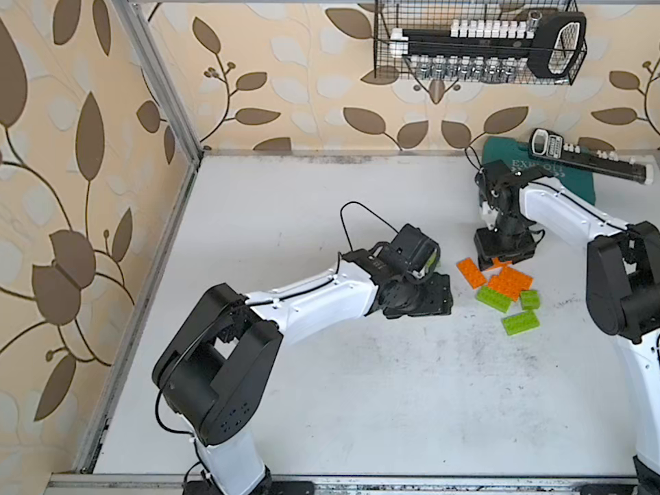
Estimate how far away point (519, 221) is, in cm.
85.8
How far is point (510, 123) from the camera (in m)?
1.20
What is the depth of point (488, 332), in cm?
93.9
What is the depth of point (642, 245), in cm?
62.2
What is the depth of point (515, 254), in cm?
93.9
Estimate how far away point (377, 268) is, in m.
0.67
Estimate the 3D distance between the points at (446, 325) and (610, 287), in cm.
40.3
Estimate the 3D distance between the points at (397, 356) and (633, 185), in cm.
63.5
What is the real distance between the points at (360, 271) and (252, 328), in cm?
17.3
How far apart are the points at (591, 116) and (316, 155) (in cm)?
66.1
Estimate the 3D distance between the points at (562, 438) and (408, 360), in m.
0.28
